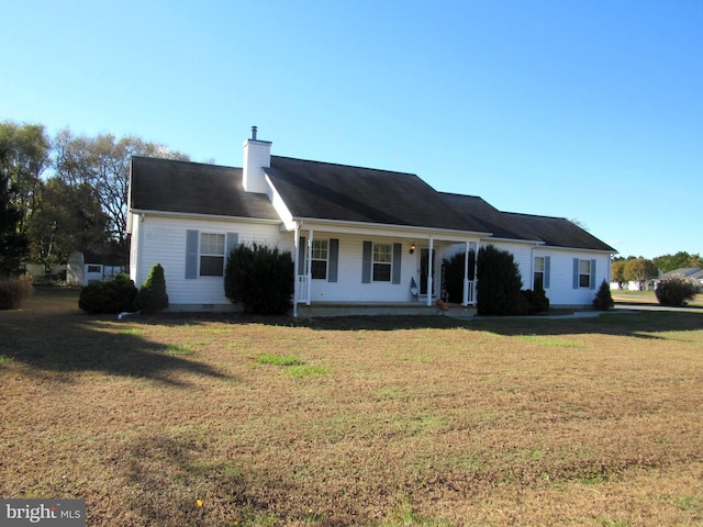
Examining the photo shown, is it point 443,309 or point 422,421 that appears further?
point 443,309

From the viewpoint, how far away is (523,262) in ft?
67.4

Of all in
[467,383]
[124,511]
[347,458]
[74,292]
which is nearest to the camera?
[124,511]

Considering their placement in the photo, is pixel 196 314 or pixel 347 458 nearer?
pixel 347 458

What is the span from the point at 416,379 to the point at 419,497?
342 cm

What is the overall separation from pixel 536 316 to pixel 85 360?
48.9 feet

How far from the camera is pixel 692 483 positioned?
12.8ft

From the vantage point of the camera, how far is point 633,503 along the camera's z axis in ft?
11.5

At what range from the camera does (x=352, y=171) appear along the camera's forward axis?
19.8 m

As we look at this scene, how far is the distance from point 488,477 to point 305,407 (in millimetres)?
2138

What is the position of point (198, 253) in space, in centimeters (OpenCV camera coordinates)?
(-458, -31, 1488)

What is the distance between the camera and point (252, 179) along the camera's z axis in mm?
17344

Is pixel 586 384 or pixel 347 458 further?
pixel 586 384

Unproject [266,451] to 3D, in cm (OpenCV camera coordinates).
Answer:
(-70, 154, 407)

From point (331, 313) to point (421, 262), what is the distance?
4.95 m

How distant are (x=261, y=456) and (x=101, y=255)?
37501mm

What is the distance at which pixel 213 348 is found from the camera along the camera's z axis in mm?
8609

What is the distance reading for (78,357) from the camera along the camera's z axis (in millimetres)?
7430

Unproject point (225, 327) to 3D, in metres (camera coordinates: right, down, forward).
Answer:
(-2.93, 1.50, 11.59)

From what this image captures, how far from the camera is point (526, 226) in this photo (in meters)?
22.7

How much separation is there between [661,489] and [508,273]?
14197mm

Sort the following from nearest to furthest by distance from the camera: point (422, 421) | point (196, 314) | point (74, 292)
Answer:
point (422, 421)
point (196, 314)
point (74, 292)

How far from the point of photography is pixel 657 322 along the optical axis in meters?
17.0
